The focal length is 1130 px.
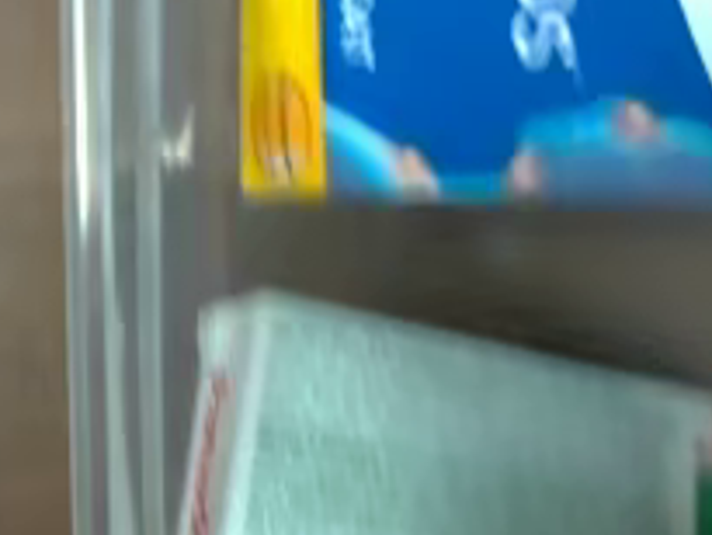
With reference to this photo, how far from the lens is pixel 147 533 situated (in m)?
0.23

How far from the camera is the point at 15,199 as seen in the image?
226mm

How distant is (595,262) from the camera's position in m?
0.23

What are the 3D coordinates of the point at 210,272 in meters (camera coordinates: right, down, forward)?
(-0.029, 0.001, 0.229)

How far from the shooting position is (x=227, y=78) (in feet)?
0.74

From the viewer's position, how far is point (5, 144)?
0.739ft

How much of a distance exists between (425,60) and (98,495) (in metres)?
0.13

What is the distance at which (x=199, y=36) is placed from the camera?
224 millimetres

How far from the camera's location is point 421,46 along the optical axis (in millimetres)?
143

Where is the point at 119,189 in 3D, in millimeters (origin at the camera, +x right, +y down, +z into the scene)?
(-47, -15, 226)

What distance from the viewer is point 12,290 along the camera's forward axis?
0.23m

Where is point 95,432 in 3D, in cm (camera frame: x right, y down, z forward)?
(-5.3, 3.4, 23.1)

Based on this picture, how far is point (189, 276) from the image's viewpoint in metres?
0.23
